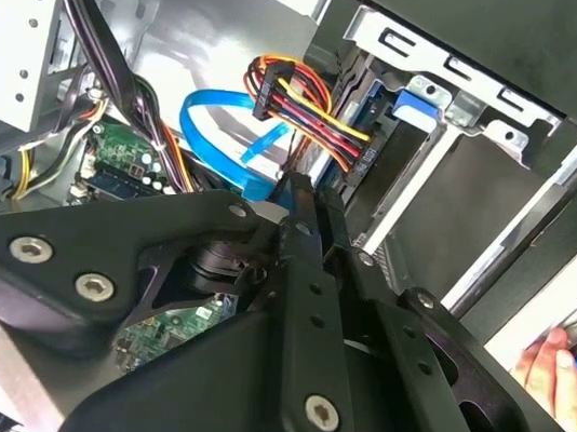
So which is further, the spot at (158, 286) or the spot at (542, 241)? the spot at (542, 241)
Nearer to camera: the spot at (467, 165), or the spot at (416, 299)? the spot at (416, 299)
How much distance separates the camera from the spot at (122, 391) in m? 0.060 m
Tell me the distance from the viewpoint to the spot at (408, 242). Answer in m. 0.309 m
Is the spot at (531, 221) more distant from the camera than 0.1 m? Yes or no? yes
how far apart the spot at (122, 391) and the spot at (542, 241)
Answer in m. 0.164 m
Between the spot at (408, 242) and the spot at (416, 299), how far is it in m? 0.199 m
